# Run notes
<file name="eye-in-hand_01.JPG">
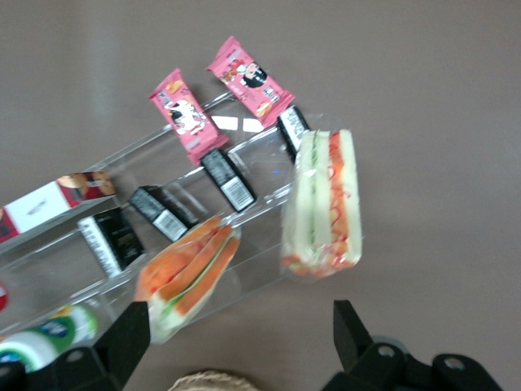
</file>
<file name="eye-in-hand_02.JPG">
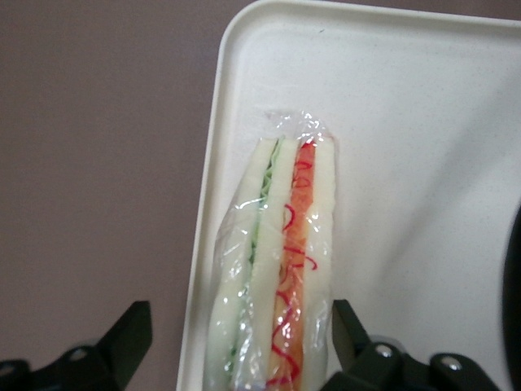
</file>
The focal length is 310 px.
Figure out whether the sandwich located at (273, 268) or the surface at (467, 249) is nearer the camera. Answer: sandwich located at (273, 268)
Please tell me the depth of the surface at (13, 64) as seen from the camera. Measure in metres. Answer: 0.219
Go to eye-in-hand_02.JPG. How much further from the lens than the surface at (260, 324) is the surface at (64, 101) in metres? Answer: 0.083
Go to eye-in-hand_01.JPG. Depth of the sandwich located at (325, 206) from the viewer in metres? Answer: 0.249
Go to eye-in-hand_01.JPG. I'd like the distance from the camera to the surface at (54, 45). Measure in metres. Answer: 0.483
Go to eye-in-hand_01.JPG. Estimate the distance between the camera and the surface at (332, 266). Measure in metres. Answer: 0.228
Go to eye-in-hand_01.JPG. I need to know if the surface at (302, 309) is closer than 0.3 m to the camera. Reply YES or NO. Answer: NO
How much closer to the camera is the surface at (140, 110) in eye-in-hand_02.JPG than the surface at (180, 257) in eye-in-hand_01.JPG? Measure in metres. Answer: 0.053
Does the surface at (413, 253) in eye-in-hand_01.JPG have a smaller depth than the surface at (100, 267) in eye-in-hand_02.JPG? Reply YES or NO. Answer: NO
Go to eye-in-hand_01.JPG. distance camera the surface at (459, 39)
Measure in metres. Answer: 0.448
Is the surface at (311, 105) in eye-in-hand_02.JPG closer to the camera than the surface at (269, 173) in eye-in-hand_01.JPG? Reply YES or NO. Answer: YES
